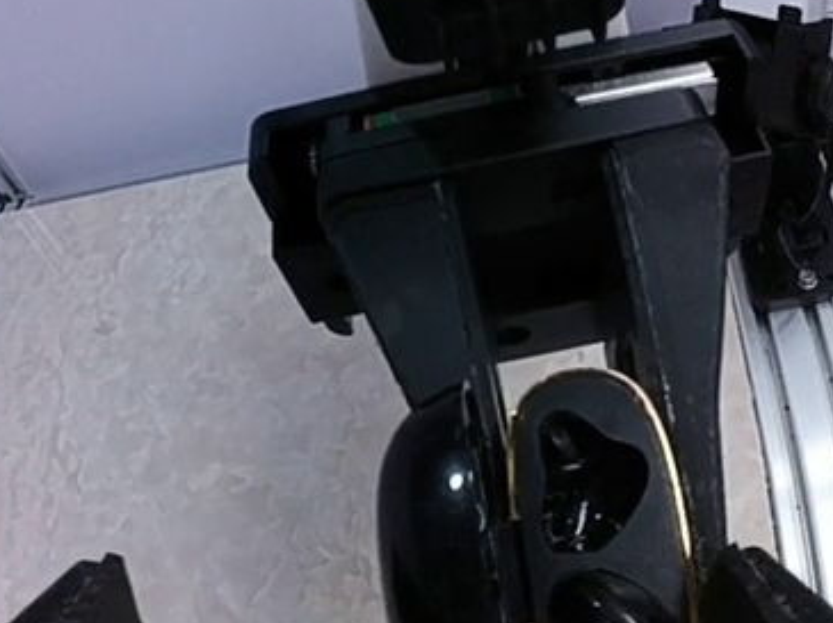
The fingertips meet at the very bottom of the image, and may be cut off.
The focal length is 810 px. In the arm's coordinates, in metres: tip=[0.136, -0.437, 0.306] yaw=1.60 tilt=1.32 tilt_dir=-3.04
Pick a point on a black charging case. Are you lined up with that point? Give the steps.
Black charging case: pixel (535, 528)
Going straight down, the gripper lands at: (418, 603)
Offset right in the picture ~ 0.016 m
Offset up in the picture ~ 0.009 m
Picture right, in the arm's axes = (cos(yaw), sin(yaw)) = (cos(1.60), sin(1.60)) = (-0.029, 1.000)
Picture up, in the arm's axes = (-sin(yaw), cos(yaw)) = (-1.000, -0.029)
Move = offset right * picture right + offset up * picture up = 0.016 * (-0.029, 1.000) + 0.009 * (-1.000, -0.029) = (-0.009, 0.016) m
Target = tip + move = (0.136, -0.437) + (-0.009, 0.016) = (0.127, -0.421) m
Length of the move = sqrt((-0.009)**2 + 0.016**2) = 0.018 m
Lined up (within 0.02 m)? 0.018 < 0.02, so yes
